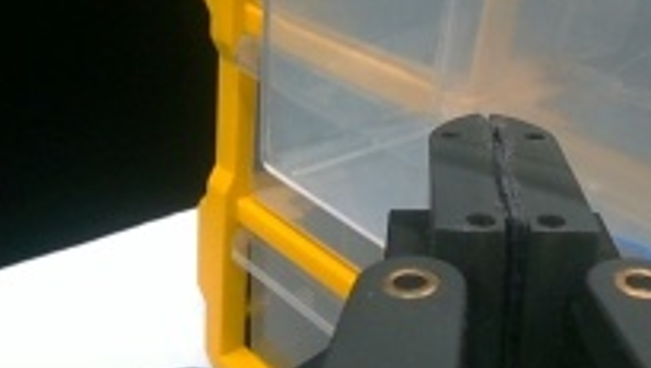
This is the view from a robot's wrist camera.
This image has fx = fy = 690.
<question>the depth at the spot at pixel 557,280? No need to be exact.</question>
<answer>I'd estimate 8cm.</answer>
<question>the depth at the spot at pixel 169,277? No need to be exact.</question>
<answer>I'd estimate 48cm.</answer>
<question>the depth at the spot at pixel 252,249? No need to be exact.</question>
<answer>I'd estimate 34cm.</answer>
<question>the depth at the spot at pixel 541,207? No need to be exact.</question>
<answer>I'd estimate 9cm.</answer>
<question>the depth at the spot at pixel 23,264? No need to be exact.</question>
<answer>I'd estimate 49cm.</answer>
<question>the depth at the spot at pixel 128,287? No need to be exact.</question>
<answer>I'd estimate 47cm.</answer>
<question>How far off is the spot at pixel 541,207 from the spot at pixel 128,287? No need to be exact.</question>
<answer>Around 42cm.</answer>
